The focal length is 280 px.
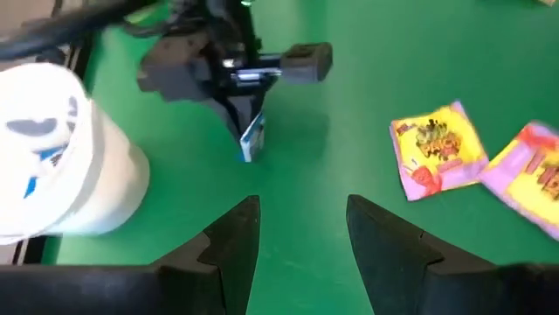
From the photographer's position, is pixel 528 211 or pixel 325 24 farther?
pixel 325 24

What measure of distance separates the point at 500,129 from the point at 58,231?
16.39 inches

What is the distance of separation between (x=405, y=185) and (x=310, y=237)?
0.099 m

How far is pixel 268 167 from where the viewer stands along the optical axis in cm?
29.3

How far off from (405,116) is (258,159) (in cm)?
15.7

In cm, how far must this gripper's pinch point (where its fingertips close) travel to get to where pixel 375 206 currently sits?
2.6

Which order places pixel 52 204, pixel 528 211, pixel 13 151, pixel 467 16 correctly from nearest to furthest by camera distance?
1. pixel 52 204
2. pixel 528 211
3. pixel 13 151
4. pixel 467 16

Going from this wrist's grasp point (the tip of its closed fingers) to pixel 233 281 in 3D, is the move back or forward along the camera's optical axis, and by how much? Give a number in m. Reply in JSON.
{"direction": "back", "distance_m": 0.042}

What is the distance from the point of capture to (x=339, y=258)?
24.7 cm

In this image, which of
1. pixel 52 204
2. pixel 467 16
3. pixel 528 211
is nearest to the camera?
pixel 52 204

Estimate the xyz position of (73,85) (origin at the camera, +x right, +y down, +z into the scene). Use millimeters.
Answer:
(-171, -61, 231)

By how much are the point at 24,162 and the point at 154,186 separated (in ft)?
0.430

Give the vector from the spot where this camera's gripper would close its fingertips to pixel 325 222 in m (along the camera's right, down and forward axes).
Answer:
(0.030, 0.039, 0.151)

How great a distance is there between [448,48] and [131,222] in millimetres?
390

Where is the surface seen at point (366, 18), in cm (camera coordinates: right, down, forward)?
(10.4, -17.3, 34.5)

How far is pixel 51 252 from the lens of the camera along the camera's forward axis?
29.9 cm

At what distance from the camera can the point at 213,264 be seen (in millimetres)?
58

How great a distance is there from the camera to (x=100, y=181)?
234 mm

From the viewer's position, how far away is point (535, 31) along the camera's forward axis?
0.296 m

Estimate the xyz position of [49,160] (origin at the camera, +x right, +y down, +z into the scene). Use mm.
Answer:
(-252, 1, 304)

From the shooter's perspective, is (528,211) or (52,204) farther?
(528,211)

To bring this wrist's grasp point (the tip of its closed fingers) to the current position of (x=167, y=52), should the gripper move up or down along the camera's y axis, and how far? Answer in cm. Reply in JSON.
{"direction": "up", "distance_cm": 9.1}

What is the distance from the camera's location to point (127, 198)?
28.1 cm

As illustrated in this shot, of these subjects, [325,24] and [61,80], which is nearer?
[61,80]

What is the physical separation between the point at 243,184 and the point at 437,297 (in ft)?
0.805

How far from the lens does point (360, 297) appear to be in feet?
0.763

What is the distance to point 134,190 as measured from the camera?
0.944ft
